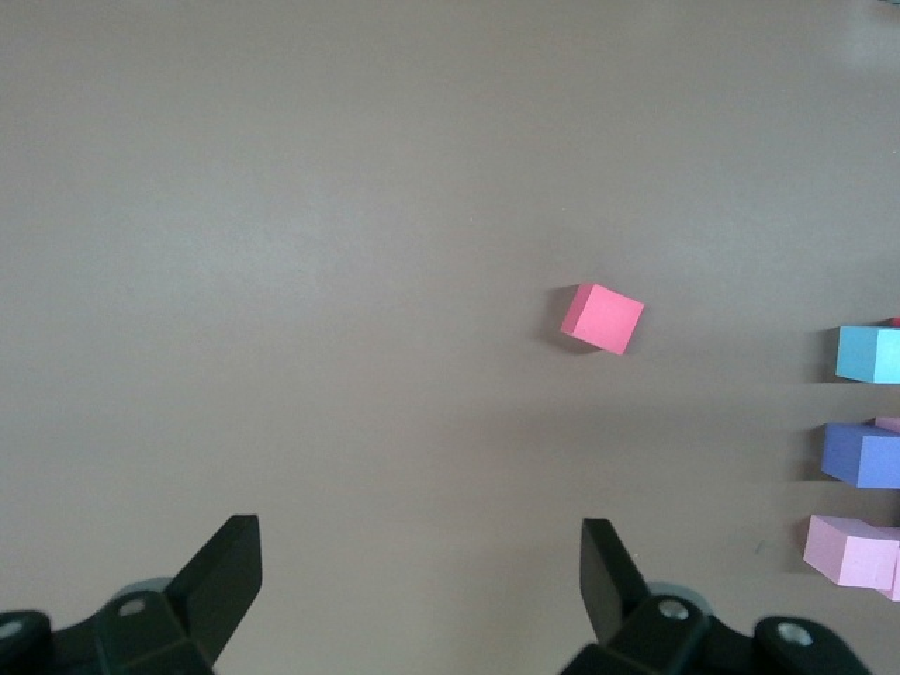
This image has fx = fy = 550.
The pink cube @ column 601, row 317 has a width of 7.3 cm.
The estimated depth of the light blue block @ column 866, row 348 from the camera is 61.1 cm.
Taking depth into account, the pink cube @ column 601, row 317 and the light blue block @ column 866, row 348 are 31.3 cm apart.
